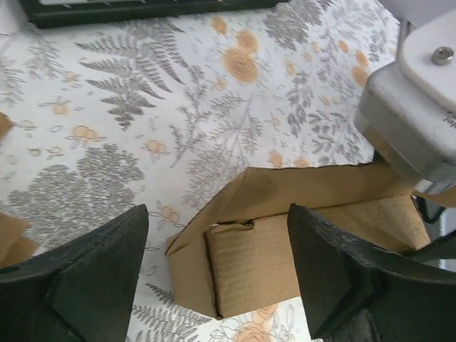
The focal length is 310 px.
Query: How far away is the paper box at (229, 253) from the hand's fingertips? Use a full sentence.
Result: The gap from the gripper tips to the paper box at (229, 253) is around 3.0cm.
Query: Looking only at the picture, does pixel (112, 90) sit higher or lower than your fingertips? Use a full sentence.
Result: Pixel (112, 90) is higher in the picture.
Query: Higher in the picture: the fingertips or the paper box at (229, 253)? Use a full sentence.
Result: The fingertips are higher in the picture.
